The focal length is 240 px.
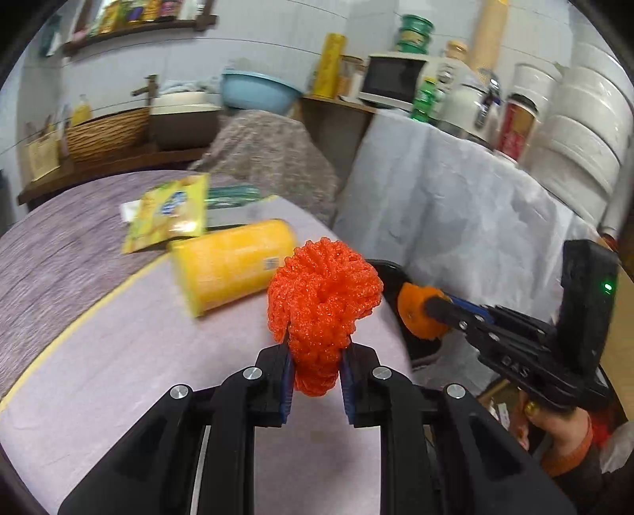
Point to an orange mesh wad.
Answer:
(323, 305)

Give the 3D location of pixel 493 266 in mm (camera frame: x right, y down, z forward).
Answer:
(378, 1, 427)

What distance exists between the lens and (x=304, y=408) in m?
0.164

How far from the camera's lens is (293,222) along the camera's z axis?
0.369 meters

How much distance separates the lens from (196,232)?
0.806ft

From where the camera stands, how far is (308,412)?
6.38 inches

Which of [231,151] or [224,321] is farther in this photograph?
[231,151]

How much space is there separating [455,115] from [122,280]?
74.8 centimetres

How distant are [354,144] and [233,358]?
109.8cm

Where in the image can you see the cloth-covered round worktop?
[99,357]

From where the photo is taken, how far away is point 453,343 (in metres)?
0.511

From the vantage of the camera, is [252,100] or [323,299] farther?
[252,100]

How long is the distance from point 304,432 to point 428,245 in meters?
0.548

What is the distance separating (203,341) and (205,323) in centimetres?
2.0

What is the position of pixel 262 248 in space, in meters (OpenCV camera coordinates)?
(-0.048, -0.015, 0.209)

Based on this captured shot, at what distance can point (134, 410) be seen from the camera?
0.393 feet

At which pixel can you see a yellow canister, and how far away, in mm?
(232,267), 190 mm

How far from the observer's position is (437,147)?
525 millimetres

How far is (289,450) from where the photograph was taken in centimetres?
13.4
